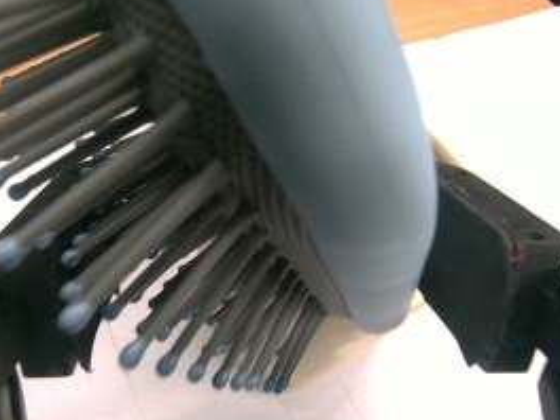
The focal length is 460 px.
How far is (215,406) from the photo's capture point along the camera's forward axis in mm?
204

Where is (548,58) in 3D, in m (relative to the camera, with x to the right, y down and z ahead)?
(0.228, -0.129, 0.415)

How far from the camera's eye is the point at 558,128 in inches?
14.50

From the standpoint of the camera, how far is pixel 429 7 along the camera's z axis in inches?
17.74

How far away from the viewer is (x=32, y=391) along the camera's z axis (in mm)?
188

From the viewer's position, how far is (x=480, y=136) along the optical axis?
1.126 feet

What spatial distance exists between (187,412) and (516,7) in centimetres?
49.2

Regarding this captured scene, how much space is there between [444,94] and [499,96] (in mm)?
48

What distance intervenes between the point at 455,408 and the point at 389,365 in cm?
3.7

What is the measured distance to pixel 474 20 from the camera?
0.453 metres

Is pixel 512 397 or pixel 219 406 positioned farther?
pixel 512 397

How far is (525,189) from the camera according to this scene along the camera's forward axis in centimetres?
32.4

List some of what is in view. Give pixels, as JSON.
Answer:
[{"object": "brush", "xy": [321, 126]}]

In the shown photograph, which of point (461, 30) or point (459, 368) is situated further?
point (461, 30)

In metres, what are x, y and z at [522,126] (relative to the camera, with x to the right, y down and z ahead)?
(0.180, -0.062, 0.360)

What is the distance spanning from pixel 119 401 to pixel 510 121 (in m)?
0.328

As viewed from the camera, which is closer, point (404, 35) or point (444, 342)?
point (444, 342)

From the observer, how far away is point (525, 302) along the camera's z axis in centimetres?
8.8
